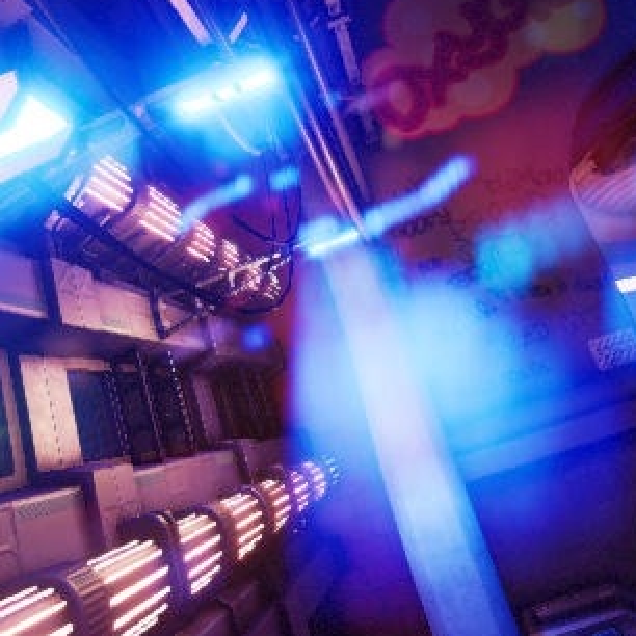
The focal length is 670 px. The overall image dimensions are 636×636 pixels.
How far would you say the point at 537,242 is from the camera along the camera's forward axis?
567 inches

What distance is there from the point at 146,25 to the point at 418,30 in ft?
21.9

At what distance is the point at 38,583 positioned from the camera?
519 cm

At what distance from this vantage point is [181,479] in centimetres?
913

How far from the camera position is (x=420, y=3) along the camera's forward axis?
50.7 ft

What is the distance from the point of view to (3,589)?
5.24 metres

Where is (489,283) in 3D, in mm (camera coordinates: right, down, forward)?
(3679, -855, 14507)

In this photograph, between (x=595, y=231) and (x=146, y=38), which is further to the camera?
(x=595, y=231)

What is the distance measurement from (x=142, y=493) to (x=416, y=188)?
9624mm

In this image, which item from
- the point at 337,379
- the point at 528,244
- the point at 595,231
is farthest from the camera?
the point at 595,231

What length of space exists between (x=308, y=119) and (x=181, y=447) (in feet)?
18.9

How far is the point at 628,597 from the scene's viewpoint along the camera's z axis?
470 inches

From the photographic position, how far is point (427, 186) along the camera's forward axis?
14966 millimetres

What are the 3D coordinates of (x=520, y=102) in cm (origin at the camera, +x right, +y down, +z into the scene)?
(466, -500, 1477)

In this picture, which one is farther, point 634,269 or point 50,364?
point 634,269

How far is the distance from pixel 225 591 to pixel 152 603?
13.8 feet

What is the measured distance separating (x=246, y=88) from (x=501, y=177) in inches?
437

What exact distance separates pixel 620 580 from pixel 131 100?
12.6m

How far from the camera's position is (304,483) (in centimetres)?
1318

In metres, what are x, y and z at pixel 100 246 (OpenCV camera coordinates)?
(-3.08, -1.07, 9.28)

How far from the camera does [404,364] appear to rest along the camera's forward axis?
12230 mm

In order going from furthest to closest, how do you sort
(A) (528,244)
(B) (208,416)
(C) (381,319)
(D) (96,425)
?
(A) (528,244) → (C) (381,319) → (B) (208,416) → (D) (96,425)
